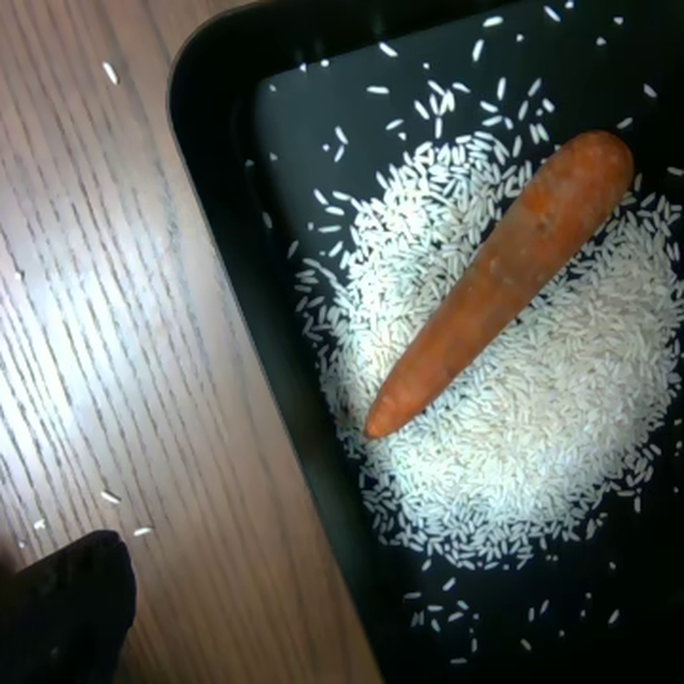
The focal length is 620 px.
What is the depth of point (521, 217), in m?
0.199
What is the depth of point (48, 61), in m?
0.195
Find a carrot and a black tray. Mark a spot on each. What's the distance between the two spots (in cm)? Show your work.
Carrot: at (496, 285), depth ≈ 20.2 cm
Black tray: at (230, 227), depth ≈ 19.4 cm
Gap across the image ≈ 8.6 cm
Depth gap = 20.2 - 19.4 = 0.8 cm
Straight-line distance = √(gap across the image² + depth gap²) = √(8.6² + 0.8²) = 8.6 cm
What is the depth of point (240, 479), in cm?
23.8
